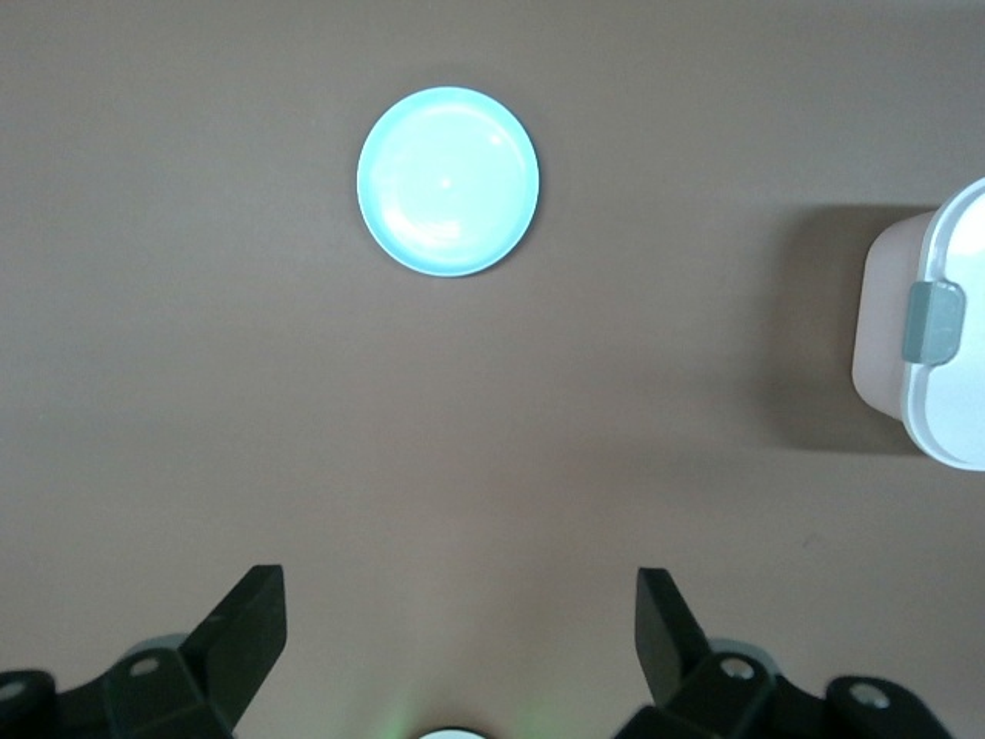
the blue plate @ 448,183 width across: 189 millimeters
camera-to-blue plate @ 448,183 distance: 617 millimeters
